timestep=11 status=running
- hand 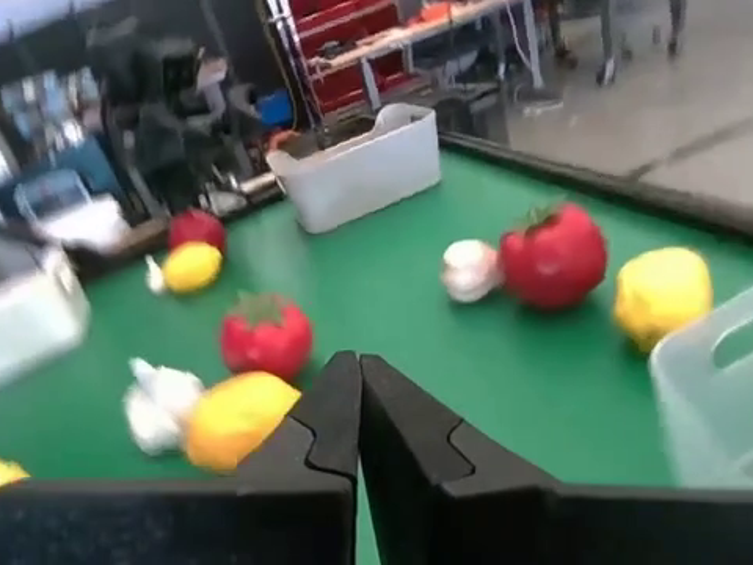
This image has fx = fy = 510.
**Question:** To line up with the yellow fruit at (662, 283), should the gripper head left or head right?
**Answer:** Right

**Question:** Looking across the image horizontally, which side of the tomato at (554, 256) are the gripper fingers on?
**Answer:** Left

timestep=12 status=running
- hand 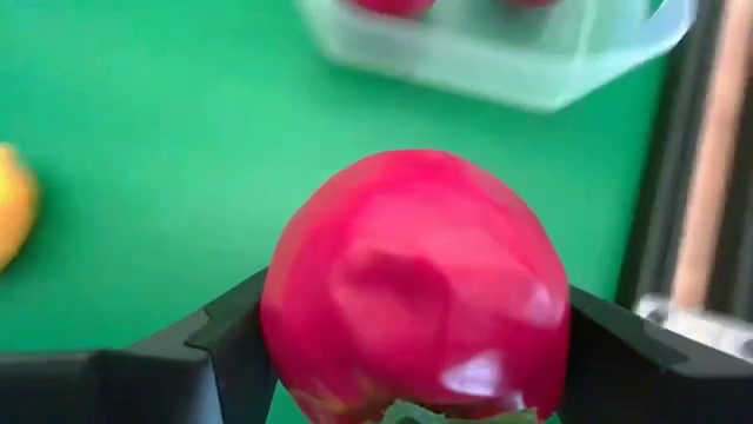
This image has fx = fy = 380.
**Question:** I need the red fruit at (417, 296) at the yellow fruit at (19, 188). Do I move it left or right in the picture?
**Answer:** Left

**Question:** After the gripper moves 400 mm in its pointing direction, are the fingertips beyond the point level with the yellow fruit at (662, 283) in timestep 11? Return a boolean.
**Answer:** True

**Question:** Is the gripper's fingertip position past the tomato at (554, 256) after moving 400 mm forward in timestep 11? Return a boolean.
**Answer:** True

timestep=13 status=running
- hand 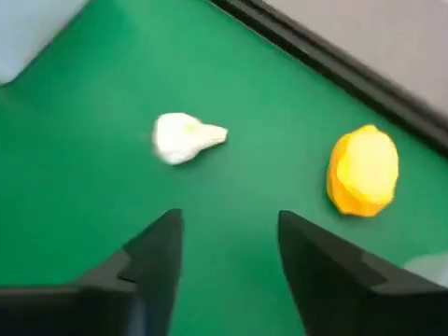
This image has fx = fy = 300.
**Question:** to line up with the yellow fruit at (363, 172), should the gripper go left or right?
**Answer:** Right

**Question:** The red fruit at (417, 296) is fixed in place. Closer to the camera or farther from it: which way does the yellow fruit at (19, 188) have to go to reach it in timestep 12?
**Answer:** Closer

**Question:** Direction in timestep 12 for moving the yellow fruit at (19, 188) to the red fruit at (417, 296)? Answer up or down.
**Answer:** Down

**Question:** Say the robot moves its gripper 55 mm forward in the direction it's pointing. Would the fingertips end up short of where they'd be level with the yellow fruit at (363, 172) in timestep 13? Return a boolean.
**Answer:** True

